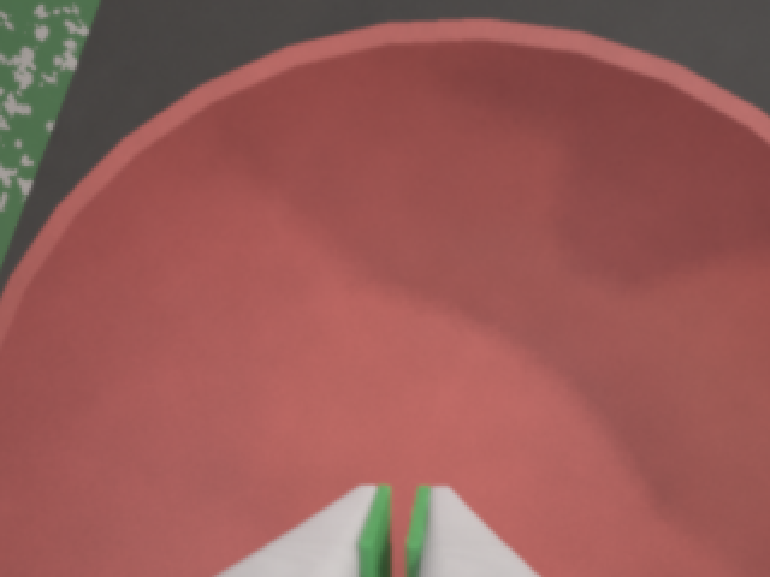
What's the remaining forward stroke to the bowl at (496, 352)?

4.6 centimeters

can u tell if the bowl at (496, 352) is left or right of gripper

Right

